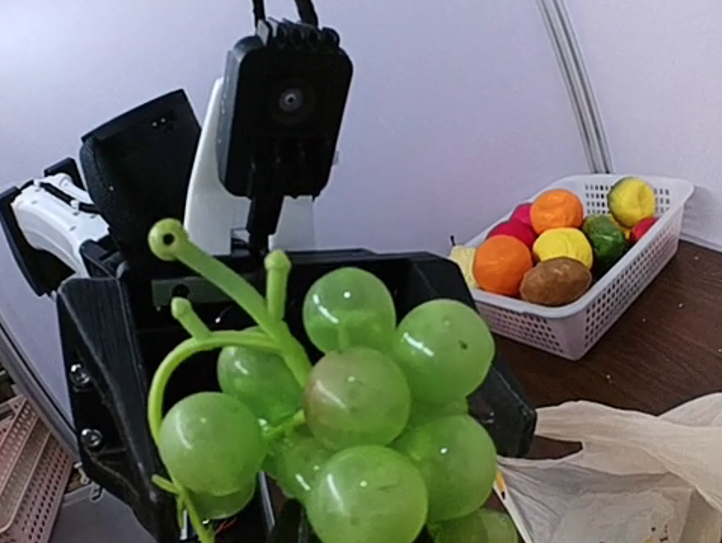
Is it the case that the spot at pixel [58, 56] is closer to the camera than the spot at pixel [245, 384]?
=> No.
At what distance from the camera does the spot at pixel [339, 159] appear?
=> Around 71.8cm.
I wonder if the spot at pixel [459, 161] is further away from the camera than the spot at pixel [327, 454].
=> Yes.
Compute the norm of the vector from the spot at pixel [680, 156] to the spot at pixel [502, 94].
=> Around 30.2cm.
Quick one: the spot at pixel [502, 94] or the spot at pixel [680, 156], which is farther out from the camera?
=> The spot at pixel [502, 94].
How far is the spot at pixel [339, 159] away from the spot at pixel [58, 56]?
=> Around 42.5cm.
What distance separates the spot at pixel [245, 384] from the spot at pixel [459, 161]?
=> Around 73.1cm.
